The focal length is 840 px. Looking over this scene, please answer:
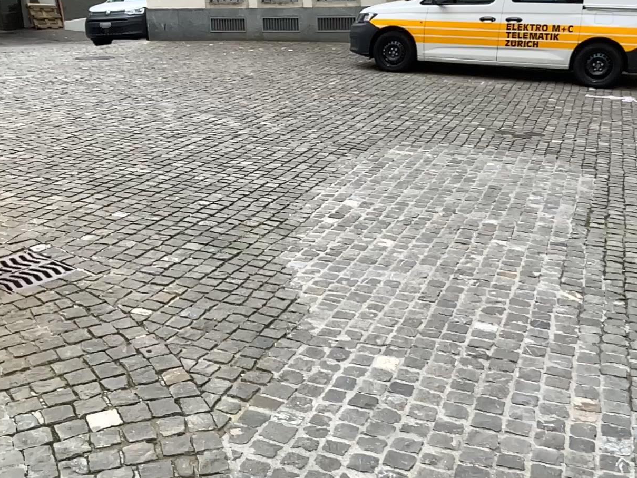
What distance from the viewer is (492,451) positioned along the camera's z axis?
290cm

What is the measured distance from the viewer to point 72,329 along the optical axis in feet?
12.1

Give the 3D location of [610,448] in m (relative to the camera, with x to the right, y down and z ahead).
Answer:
(1.00, 0.71, 2.96)

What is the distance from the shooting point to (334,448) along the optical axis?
9.41 feet

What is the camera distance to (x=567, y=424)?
3099 mm

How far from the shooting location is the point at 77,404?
3065mm

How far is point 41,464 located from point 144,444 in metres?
0.33

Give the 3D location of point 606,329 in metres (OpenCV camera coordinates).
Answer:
(1.33, 0.42, 3.98)

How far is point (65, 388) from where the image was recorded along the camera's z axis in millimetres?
3176

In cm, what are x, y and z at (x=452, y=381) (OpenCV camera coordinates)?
(53, 56, 339)

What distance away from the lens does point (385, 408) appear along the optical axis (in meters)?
3.14

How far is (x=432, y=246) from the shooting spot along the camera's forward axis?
16.4 ft

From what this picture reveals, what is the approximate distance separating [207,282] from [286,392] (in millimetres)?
1201

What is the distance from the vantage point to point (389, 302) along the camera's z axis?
4.14 meters
